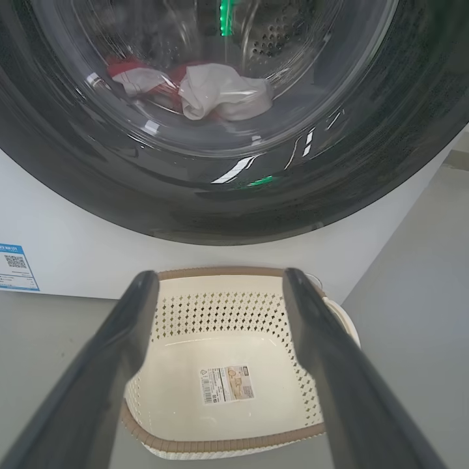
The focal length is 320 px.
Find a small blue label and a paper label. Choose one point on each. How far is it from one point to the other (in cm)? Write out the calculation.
Small blue label: at (4, 259), depth ≈ 47.7 cm
Paper label: at (224, 382), depth ≈ 50.9 cm
Offset in the image plane ≈ 38.7 cm
Depth offset = 50.9 − 47.7 = 3.2 cm
Total distance = √(offset in the image plane² + depth offset²) = √(38.7² + 3.2²) = 38.8 cm
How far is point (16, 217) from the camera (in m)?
0.42
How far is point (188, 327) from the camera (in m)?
0.54
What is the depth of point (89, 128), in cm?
31.9
